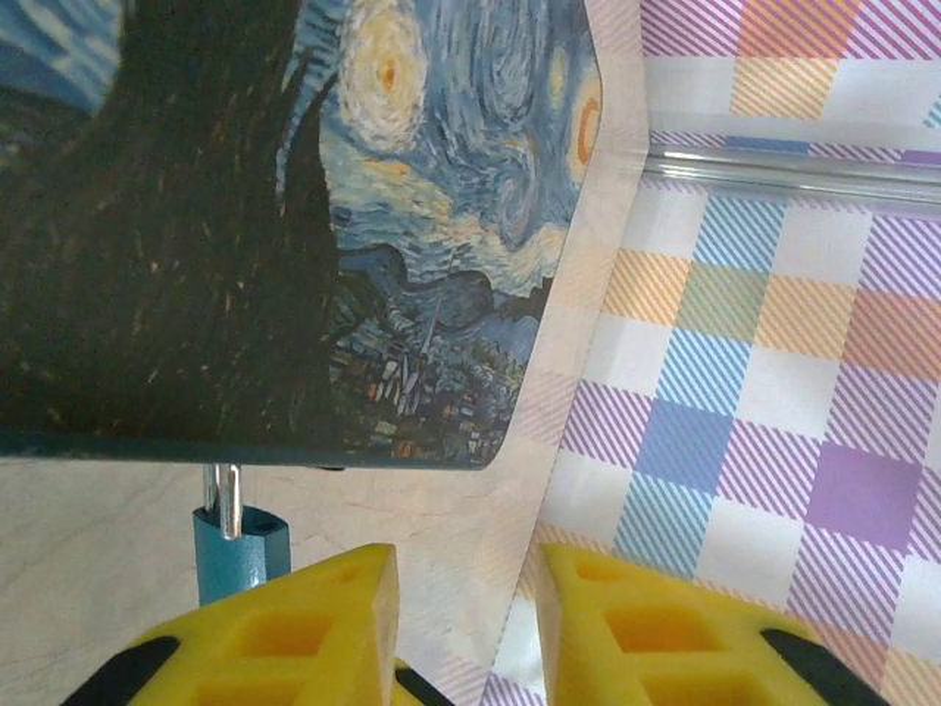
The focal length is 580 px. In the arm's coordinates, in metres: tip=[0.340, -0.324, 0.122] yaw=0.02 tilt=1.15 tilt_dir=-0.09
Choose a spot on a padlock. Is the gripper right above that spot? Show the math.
Padlock: at (235, 542)
Spot straight below the gripper: (225, 482)
Gap right in the image ≈ -0.003 m
Gap up in the image ≈ -0.013 m
Image right, in the arm's axes = (cos(yaw), sin(yaw)) = (cos(0.02), sin(0.02)) = (1.000, 0.020)
Image up, in the arm's axes = (-sin(yaw), cos(yaw)) = (-0.020, 1.000)
Move = gap right · image right + gap up · image up = -0.003 · (1.000, 0.020) + (-0.013) · (-0.020, 1.000) = (-0.003, -0.013) m
Goal = tip + move = (0.340, -0.324) + (-0.003, -0.013) = (0.337, -0.337) m
Length of the move = √((-0.003)² + (-0.013)²) = 0.013 m
Lined up (within 0.02 m)? 0.013 < 0.02, so yes
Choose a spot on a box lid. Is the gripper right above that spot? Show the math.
Box lid: at (294, 221)
Spot straight below the gripper: (225, 482)
Gap right in the image ≈ 0.003 m
Gap up in the image ≈ 0.054 m
Image right, in the arm's axes = (cos(yaw), sin(yaw)) = (cos(0.02), sin(0.02)) = (1.000, 0.020)
Image up, in the arm's axes = (-sin(yaw), cos(yaw)) = (-0.020, 1.000)
Move = gap right · image right + gap up · image up = 0.003 · (1.000, 0.020) + 0.054 · (-0.020, 1.000) = (0.002, 0.054) m
Goal = tip + move = (0.340, -0.324) + (0.002, 0.054) = (0.342, -0.270) m
Length of the move = √(0.002² + 0.054²) = 0.054 m
Lined up (within 0.02 m)? 0.054 ≥ 0.02, so no
